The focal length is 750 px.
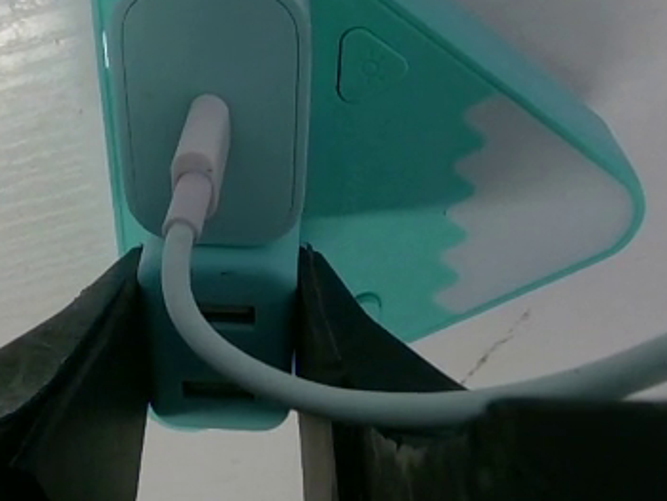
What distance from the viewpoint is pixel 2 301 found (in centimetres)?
20.3

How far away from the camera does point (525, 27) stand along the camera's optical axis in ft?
0.618

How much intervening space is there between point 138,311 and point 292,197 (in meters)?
0.031

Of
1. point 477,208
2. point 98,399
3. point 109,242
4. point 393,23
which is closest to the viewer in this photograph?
point 98,399

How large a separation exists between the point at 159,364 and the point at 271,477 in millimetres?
58

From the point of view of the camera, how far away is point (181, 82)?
0.109m

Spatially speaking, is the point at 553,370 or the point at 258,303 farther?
the point at 553,370

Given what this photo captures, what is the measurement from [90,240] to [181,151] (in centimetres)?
10.5

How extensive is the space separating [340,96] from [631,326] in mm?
166

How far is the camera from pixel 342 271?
0.596 feet

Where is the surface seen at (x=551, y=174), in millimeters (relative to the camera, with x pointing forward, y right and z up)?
(171, 48, 17)

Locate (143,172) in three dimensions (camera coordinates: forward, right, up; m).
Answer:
(0.117, -0.030, 0.012)

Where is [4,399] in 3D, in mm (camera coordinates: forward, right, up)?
(76, -34, -15)

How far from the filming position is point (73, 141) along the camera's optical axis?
0.582ft

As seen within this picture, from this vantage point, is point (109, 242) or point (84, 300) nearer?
point (84, 300)

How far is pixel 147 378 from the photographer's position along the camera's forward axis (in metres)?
0.084

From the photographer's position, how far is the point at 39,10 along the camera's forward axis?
155 mm

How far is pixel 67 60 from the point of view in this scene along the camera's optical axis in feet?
0.538

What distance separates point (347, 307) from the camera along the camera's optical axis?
4.52 inches

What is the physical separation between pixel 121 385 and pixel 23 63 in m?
0.110

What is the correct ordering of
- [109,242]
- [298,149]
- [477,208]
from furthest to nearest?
[109,242], [477,208], [298,149]

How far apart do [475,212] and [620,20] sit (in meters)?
0.067

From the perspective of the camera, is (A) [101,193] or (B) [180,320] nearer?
(B) [180,320]
